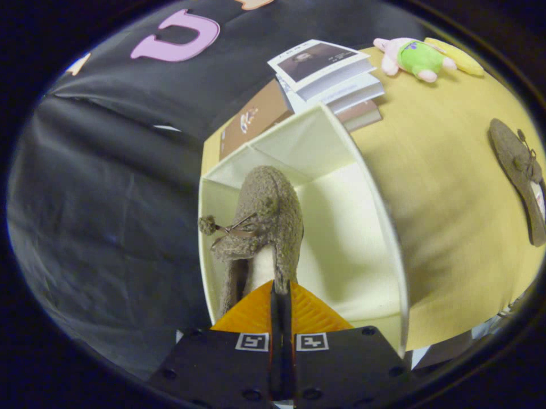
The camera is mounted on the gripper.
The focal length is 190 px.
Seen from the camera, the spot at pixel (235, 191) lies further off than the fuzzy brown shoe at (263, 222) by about 145 mm.
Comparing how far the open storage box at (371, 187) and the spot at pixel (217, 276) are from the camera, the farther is the spot at pixel (217, 276).
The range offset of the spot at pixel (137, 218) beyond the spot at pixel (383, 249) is 326 mm.
